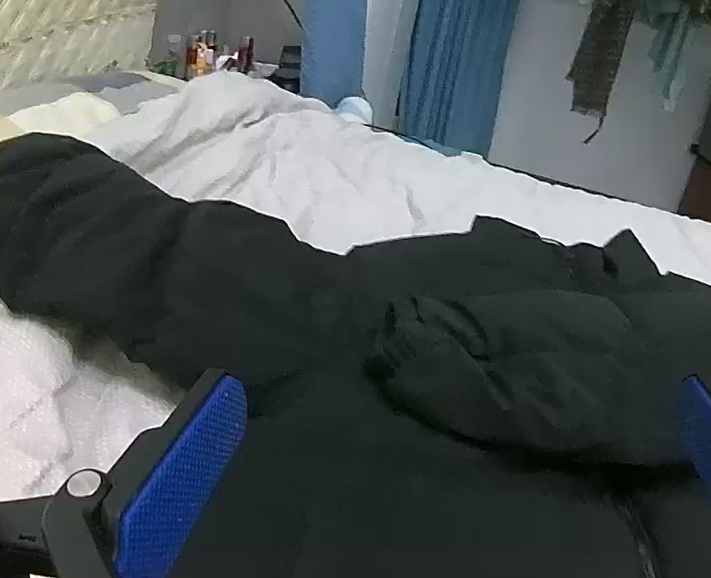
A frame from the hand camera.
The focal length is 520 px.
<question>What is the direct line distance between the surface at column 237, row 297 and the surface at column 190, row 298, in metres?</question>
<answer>0.037</answer>
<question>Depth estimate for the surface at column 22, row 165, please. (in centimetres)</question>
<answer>39.5</answer>
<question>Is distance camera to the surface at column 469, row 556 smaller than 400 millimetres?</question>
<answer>Yes.</answer>
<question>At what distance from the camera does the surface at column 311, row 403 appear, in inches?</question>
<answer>14.0</answer>
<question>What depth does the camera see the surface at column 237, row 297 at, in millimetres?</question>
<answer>390</answer>
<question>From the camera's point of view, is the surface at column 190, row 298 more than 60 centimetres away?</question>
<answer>No.</answer>
